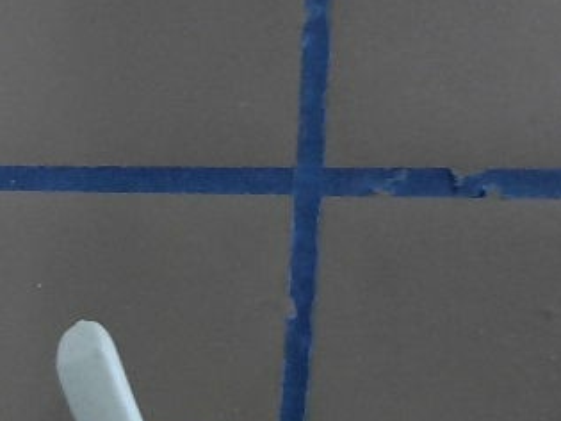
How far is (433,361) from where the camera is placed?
266mm

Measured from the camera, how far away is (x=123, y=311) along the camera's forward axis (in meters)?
0.294

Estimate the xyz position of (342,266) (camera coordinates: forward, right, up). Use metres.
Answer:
(0.280, 0.021, -0.019)

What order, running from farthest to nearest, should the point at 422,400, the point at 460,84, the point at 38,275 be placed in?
the point at 38,275 → the point at 460,84 → the point at 422,400

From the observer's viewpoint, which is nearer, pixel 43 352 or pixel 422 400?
pixel 422 400

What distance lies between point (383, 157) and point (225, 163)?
0.057 m

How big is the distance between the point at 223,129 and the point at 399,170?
2.59 inches

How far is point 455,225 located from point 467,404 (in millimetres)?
59

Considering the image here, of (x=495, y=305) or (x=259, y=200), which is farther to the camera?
(x=259, y=200)

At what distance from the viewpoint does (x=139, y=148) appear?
1.007ft

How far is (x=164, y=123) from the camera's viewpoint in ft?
1.007

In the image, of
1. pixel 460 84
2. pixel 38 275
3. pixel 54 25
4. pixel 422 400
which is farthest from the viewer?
pixel 54 25

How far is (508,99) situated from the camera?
280 mm

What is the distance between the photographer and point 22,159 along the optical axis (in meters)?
0.317

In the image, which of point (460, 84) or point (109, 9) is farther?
point (109, 9)

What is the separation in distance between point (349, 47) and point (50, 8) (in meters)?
0.121

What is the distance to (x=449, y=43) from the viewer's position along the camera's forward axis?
0.289 metres

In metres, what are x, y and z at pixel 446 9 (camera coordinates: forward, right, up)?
(0.292, 0.057, 0.069)

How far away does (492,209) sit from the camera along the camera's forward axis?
0.273m

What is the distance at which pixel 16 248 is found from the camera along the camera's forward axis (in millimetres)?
310

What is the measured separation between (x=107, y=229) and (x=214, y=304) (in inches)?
1.99

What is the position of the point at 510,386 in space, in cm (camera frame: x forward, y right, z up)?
(25.9, 7.3, -5.6)
